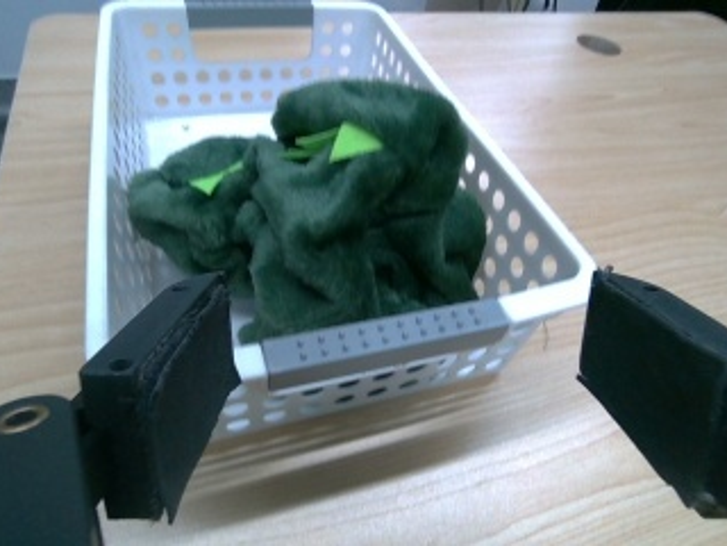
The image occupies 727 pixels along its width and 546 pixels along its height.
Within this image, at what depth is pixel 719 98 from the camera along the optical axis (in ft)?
1.574

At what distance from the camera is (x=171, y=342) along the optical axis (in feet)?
0.241

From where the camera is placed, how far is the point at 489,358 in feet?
0.704

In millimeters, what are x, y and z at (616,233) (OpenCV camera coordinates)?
(164, -26, 321)

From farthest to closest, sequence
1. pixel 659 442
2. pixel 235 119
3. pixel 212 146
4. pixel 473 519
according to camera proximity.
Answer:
pixel 235 119
pixel 212 146
pixel 473 519
pixel 659 442

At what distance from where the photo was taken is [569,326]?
0.862 feet

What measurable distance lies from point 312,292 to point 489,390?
0.109m

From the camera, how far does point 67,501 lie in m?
0.049

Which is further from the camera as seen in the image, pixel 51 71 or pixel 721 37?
pixel 721 37

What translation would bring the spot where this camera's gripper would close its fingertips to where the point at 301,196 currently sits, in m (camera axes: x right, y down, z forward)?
(-0.030, -0.034, 0.058)

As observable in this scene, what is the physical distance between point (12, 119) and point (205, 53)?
159mm

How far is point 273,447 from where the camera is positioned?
20.0cm

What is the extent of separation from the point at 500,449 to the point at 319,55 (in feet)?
0.894

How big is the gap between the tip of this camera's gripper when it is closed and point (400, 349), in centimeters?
4.1

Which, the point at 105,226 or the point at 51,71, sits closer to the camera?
the point at 105,226

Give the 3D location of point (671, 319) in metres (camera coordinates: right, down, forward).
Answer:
(0.049, 0.007, 0.078)

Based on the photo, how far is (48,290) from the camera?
0.770 ft

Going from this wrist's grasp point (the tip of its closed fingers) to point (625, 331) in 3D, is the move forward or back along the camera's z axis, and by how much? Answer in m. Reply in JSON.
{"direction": "back", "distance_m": 0.027}

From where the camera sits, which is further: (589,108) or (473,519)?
(589,108)

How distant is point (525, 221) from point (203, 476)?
0.166 m

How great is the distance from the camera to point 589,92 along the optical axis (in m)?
0.454

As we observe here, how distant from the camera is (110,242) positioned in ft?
0.548

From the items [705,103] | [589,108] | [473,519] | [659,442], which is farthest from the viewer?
[705,103]

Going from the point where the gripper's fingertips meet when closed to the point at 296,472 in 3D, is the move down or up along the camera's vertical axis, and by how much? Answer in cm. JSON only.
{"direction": "down", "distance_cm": 7.1}

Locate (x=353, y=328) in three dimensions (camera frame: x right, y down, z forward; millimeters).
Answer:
(-3, 17, 151)

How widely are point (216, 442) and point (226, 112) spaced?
9.23 inches

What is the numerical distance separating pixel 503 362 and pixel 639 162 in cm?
25.1
